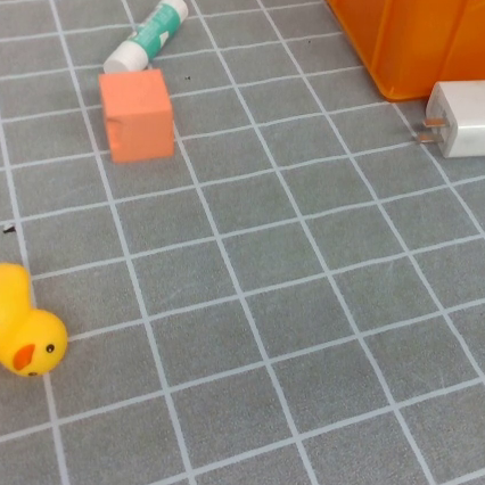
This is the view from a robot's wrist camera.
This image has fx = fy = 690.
the orange cube broader than 0.02 m
yep
Find the distance between the white adapter and the camera. Tell me briefly.
Roughly 0.420 m.
For this image, determine the depth of the orange cube. Tell me briefly.
Depth: 0.383 m.
